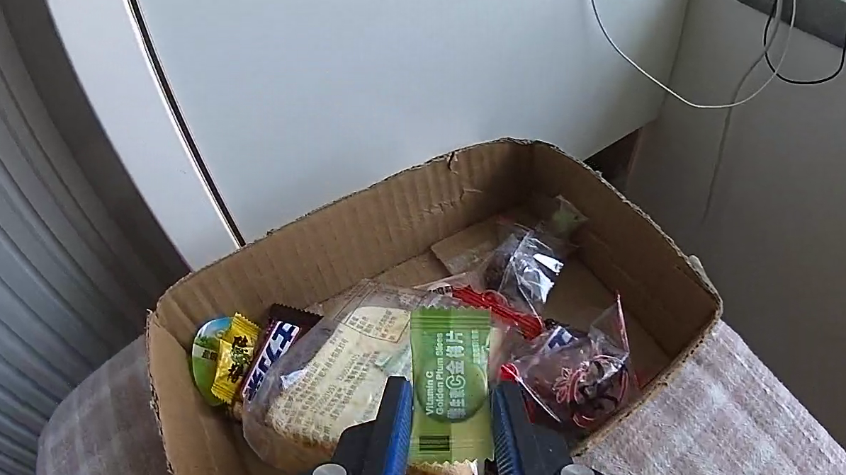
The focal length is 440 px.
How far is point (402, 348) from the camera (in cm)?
18.1
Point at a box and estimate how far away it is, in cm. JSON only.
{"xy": [391, 231], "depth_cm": 26.2}
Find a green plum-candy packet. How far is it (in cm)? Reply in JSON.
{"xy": [450, 337], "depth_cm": 13.0}
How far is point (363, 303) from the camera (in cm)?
20.1
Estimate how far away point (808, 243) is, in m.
0.461
